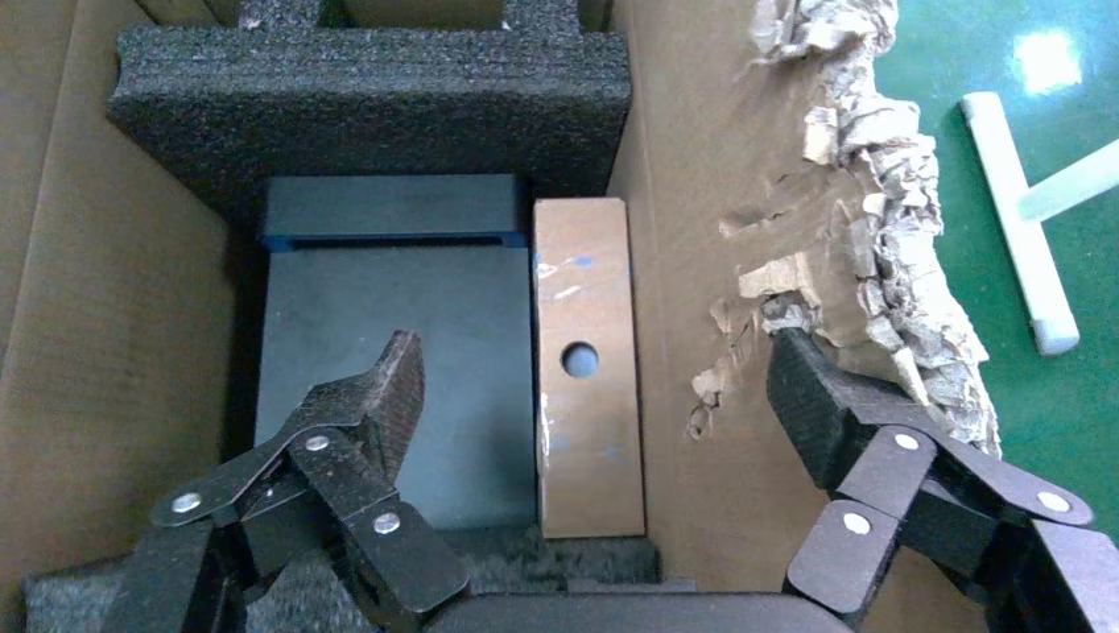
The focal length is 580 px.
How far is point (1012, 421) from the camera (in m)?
1.11
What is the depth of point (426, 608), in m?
0.07
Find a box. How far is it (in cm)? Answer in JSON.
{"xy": [118, 290], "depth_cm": 29.4}
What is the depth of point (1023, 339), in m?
1.15
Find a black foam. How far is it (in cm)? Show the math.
Position in the image: (250, 104)
Opposite edges: (120, 127), (628, 77)
Size in the image = √((628 − 120)² + (127 − 77)²) = 510 px
True size ≈ 26.7 cm
Distance = focal length × true size / size in the image = 580 × 26.7 / 510 = 30.4 cm
